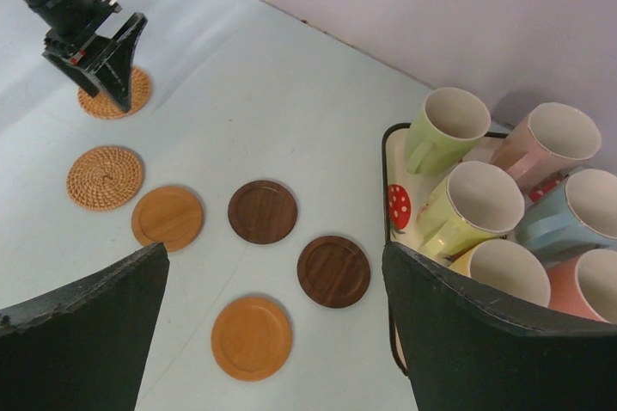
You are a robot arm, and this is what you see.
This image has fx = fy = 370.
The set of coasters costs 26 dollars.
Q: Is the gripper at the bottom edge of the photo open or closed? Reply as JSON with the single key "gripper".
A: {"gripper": "open"}
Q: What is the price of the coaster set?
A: 26 dollars
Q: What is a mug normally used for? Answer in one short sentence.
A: It is used for drinking hot drinks such as tea or coffee.
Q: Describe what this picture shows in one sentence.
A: A gripper's dark jaws are over a pale table with wooden and woven coasters, next to a tray of pastel-coloured mugs, with another dark gripper-like device at the top left.
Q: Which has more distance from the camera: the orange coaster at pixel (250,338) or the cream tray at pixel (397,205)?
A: cream tray
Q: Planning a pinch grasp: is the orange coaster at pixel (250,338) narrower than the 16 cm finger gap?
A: Yes
